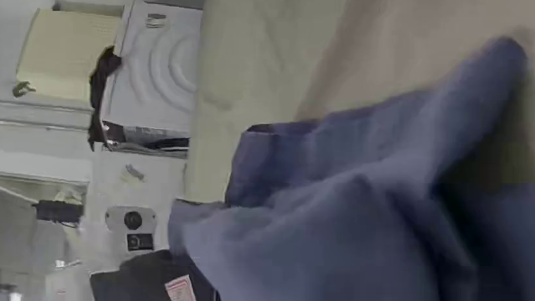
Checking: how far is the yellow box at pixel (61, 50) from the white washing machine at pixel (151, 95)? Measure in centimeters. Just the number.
58.6
